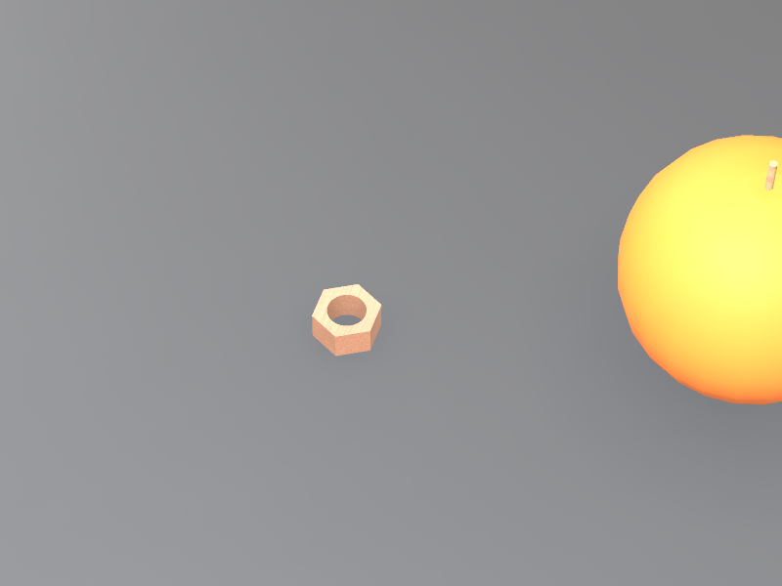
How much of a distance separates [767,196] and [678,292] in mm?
38

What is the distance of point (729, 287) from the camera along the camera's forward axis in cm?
71.5

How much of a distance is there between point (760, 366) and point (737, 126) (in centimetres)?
14.2

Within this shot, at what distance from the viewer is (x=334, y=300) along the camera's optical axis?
781 millimetres

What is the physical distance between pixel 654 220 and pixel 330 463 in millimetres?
123

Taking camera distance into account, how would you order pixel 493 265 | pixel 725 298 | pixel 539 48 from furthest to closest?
pixel 539 48, pixel 493 265, pixel 725 298

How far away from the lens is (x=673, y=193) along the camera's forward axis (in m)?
0.732

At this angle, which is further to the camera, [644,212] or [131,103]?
[131,103]

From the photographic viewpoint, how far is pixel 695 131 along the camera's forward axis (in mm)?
840

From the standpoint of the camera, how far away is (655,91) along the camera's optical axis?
85.2 centimetres

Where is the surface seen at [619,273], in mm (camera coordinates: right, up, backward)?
(69, 6, -751)

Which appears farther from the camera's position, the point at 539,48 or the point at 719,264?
the point at 539,48

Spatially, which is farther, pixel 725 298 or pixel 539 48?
pixel 539 48

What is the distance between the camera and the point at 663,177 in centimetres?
74.3

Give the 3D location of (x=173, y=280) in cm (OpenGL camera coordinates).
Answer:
(-7.0, 0.4, -79.8)

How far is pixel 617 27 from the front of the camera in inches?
34.29

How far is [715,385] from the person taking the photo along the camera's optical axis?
736mm

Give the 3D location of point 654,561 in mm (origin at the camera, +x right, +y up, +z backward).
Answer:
(78, -79, -732)

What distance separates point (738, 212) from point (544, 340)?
0.091 m

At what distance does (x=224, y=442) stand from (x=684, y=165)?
0.163m

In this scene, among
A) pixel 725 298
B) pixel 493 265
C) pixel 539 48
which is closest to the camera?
pixel 725 298

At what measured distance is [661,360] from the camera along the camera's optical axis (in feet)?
2.443
